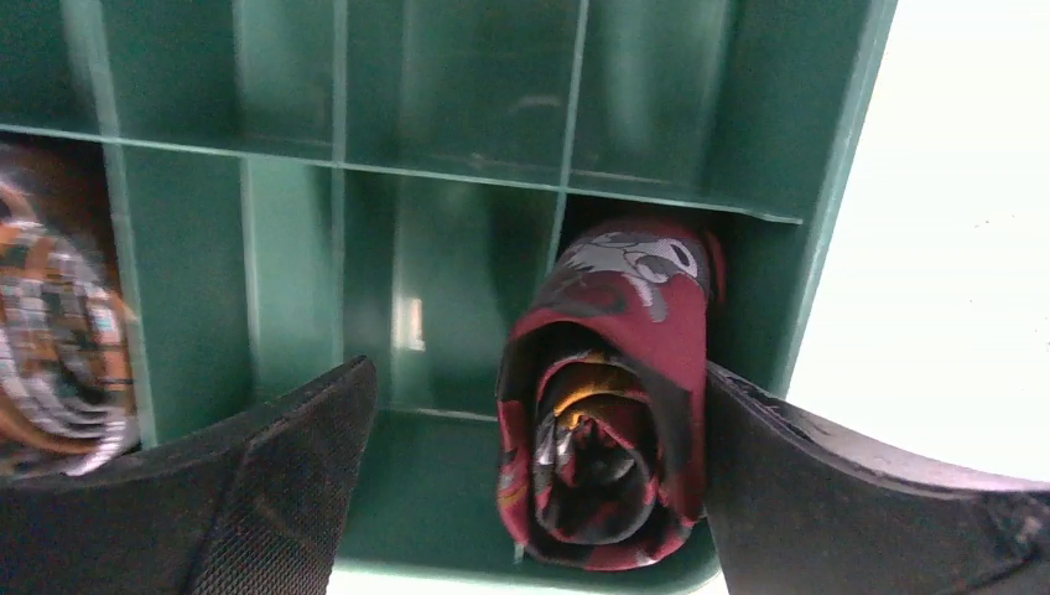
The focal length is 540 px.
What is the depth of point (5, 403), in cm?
15.9
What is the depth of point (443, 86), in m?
0.195
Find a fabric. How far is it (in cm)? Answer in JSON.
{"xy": [599, 393], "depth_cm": 12.0}
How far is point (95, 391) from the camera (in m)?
0.167
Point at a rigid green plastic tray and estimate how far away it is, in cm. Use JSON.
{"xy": [365, 149], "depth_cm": 18.2}
